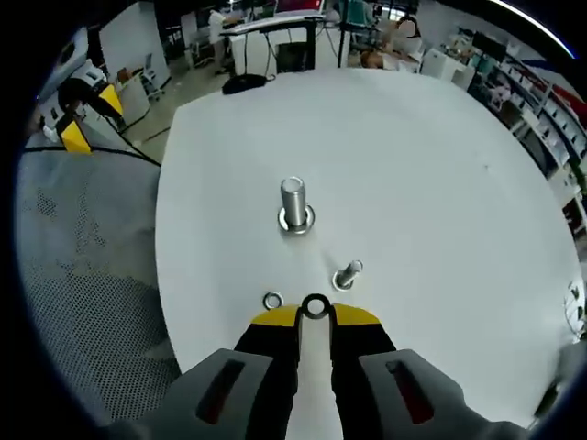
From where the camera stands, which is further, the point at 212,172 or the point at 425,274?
the point at 212,172

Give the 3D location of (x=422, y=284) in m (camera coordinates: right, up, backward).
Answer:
(0.124, -0.069, -0.173)

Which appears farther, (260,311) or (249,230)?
(249,230)

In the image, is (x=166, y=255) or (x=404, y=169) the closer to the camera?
(x=166, y=255)

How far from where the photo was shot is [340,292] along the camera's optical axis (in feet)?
0.570

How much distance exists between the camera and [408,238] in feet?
0.653

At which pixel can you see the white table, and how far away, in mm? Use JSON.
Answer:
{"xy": [440, 166], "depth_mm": 257}

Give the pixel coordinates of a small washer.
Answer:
(315,307)

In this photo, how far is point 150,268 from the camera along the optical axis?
0.191m

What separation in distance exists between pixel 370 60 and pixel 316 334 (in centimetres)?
234.9

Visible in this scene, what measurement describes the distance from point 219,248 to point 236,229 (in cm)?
2.9

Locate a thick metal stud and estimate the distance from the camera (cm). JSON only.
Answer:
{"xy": [293, 203], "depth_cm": 15.6}

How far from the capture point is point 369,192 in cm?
22.8

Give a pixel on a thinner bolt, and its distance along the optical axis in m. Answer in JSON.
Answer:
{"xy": [348, 273], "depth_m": 0.137}

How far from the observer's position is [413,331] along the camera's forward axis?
15.0 centimetres

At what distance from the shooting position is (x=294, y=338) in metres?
0.072

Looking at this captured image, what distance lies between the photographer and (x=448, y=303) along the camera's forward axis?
0.160 m

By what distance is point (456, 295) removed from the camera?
6.43 inches

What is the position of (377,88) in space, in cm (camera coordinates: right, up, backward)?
(18.3, 34.1, -39.3)

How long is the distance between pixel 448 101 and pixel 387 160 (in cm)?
49.3

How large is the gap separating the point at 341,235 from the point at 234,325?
14.4 cm
